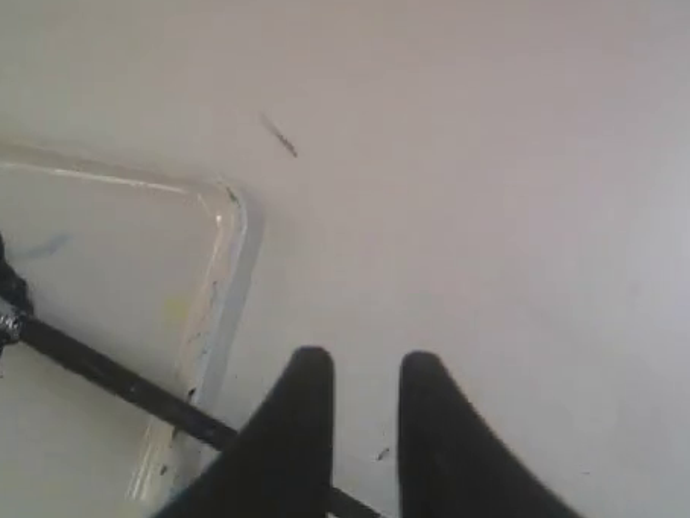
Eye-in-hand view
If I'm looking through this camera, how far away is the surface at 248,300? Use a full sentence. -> The camera is separated from the surface at 248,300 by 40.6cm.
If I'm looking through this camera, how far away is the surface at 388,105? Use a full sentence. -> The camera is separated from the surface at 388,105 by 47.0cm.
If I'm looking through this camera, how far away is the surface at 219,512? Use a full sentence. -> The camera is separated from the surface at 219,512 by 7.2cm.
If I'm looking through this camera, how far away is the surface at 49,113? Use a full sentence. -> The camera is separated from the surface at 49,113 by 46.4cm.
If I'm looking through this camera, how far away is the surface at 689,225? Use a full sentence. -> The camera is separated from the surface at 689,225 by 43.0cm.
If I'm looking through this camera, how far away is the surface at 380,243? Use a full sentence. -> The camera is separated from the surface at 380,243 by 42.3cm.
